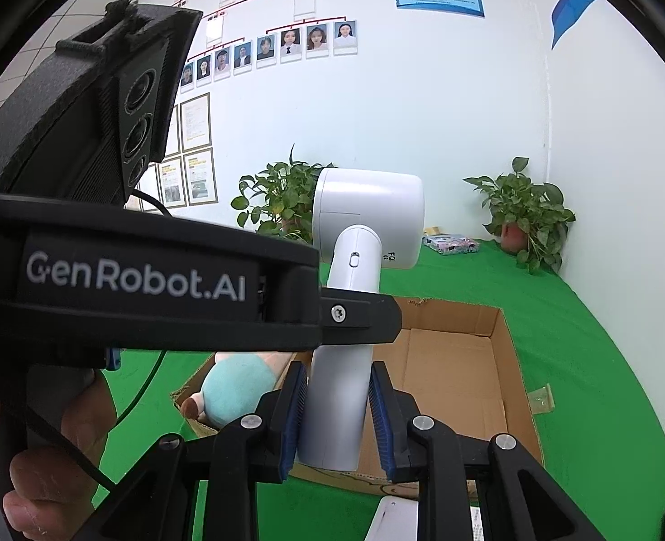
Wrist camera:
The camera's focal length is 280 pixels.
camera depth of the surface at column 426, row 146 (centimetres) ... 118
dist the surface at column 385, row 82 to the surface at column 452, row 200 (centimetres) ... 68
the surface at column 433, row 400 to the surface at column 217, row 265 straight line (centimetres) ... 45
the surface at column 236, row 71 to the surface at column 426, row 146 straight line (centimetres) ... 123
distance from camera to the surface at column 452, row 200 (centimetres) ... 124
the surface at column 217, row 265 depth estimate (centimetres) ... 5
distant one of the surface at column 433, row 400, the surface at column 451, row 133 ... surface at column 451, row 133
